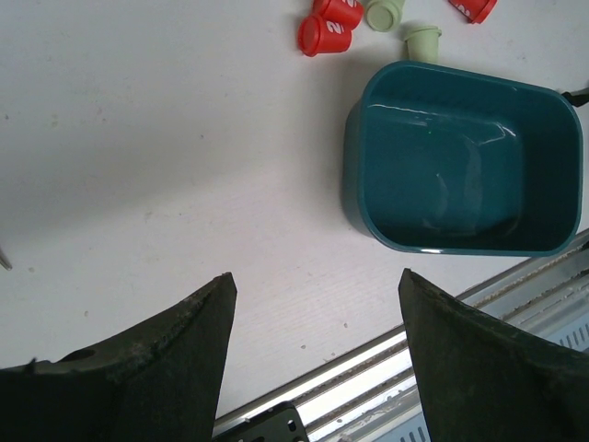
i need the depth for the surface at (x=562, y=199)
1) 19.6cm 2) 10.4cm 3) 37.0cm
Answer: 3
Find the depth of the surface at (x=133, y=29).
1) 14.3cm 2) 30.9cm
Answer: 2
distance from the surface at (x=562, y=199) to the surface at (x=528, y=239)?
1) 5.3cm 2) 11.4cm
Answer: 1
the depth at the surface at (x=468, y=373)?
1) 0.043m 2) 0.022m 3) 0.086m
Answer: 3
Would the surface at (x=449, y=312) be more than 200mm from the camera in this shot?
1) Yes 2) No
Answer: 2
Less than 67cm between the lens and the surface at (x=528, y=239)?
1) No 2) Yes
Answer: 2
